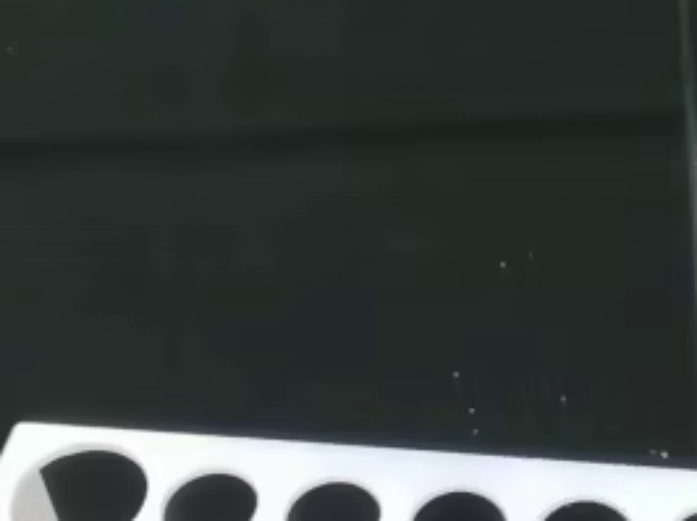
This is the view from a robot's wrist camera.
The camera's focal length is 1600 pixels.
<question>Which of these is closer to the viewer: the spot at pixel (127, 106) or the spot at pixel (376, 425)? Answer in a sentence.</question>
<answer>The spot at pixel (127, 106) and the spot at pixel (376, 425) differ in depth, and the closer of them is the spot at pixel (376, 425).</answer>
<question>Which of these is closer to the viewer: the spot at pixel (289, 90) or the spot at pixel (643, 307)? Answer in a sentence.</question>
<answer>The spot at pixel (289, 90) and the spot at pixel (643, 307) differ in depth, and the closer of them is the spot at pixel (643, 307).</answer>
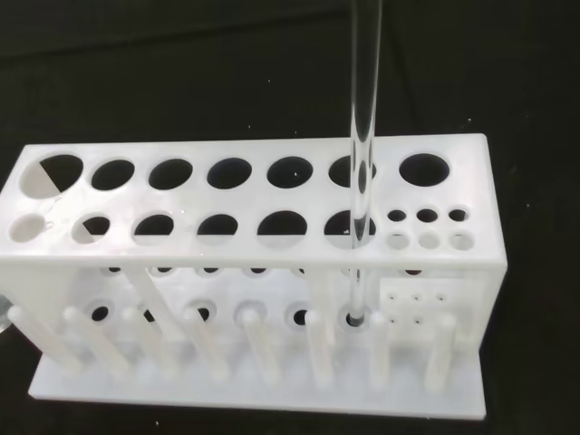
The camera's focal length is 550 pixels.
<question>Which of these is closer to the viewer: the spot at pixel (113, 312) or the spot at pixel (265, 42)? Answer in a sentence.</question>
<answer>The spot at pixel (113, 312) and the spot at pixel (265, 42) differ in depth, and the closer of them is the spot at pixel (113, 312).</answer>
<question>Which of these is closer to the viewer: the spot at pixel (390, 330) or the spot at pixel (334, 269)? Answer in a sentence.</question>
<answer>The spot at pixel (390, 330) and the spot at pixel (334, 269) differ in depth, and the closer of them is the spot at pixel (334, 269).</answer>
